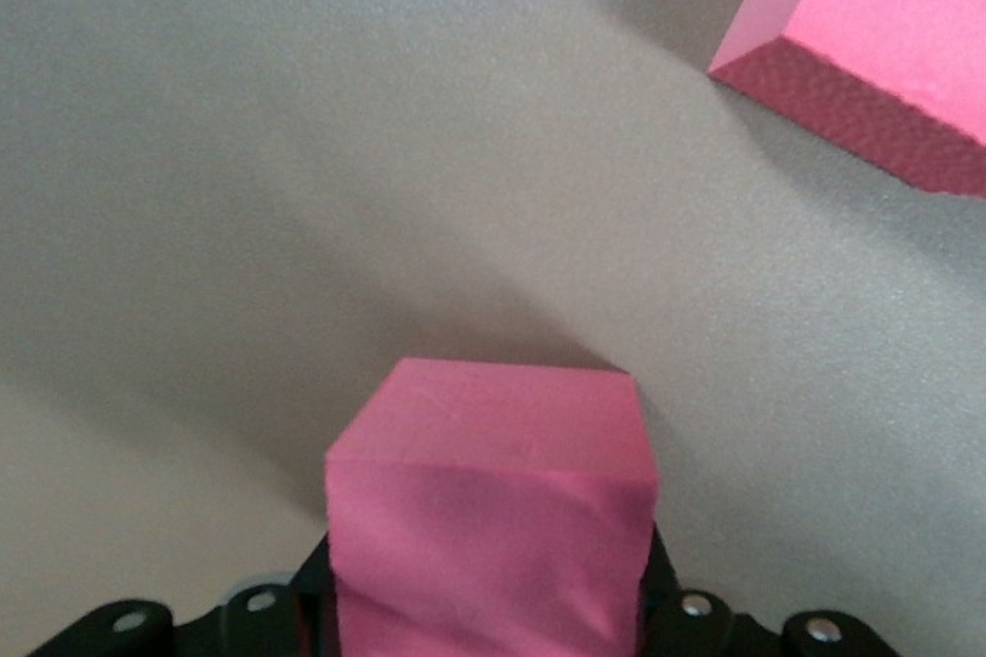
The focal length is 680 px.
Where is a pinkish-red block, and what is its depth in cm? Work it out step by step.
Position in the image: (493, 488)
Endpoints: (330, 537), (650, 537)
Size in the image = 650 − 330 = 320 px
Real size ≈ 5.7 cm
Depth = focal length × real size / size in the image = 680 × 5.7 / 320 = 12.1 cm
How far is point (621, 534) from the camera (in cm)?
11.9
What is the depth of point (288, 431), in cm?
18.1
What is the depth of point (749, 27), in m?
0.13
